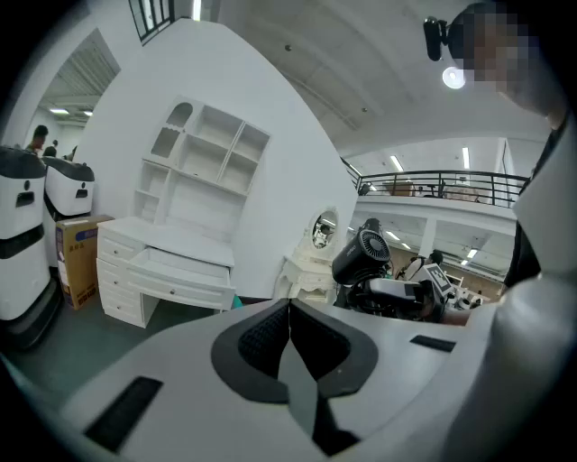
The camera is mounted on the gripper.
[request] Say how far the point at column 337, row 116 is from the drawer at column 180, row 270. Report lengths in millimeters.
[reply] 6945 millimeters
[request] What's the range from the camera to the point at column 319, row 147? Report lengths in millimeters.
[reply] 1672 millimeters
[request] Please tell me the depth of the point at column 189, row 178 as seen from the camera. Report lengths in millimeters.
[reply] 1112 millimeters
